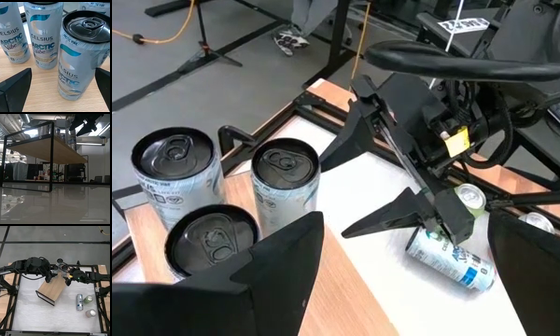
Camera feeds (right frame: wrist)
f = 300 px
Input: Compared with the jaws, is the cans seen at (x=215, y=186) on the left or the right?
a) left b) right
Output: a) left
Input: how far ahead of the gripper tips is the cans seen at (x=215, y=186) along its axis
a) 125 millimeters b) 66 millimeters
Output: a) 125 millimeters
